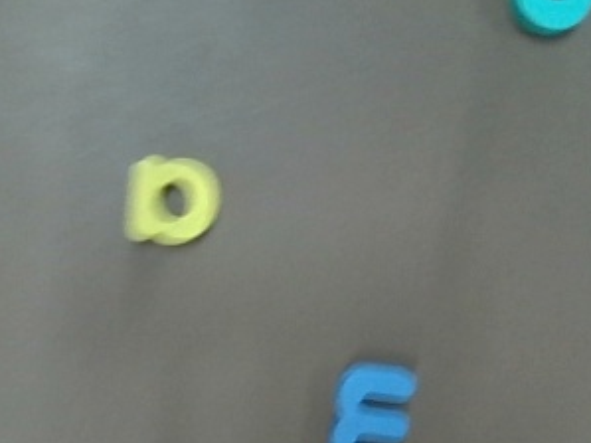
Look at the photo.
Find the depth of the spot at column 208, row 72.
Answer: 24.2 centimeters or so.
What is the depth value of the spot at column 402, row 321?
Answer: Roughly 25.1 centimeters from the viewpoint.
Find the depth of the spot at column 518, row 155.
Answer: Estimated at 25.7 centimeters.
